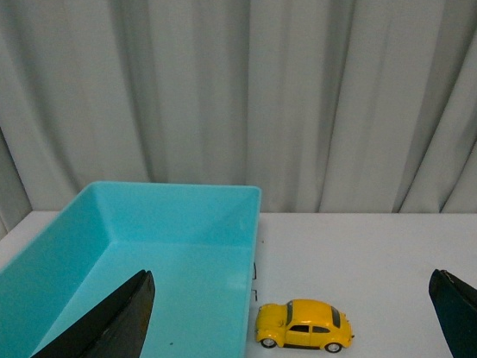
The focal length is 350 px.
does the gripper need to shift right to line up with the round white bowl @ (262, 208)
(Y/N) I can't spot any round white bowl.
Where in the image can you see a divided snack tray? I can't tell, because I don't see any divided snack tray.
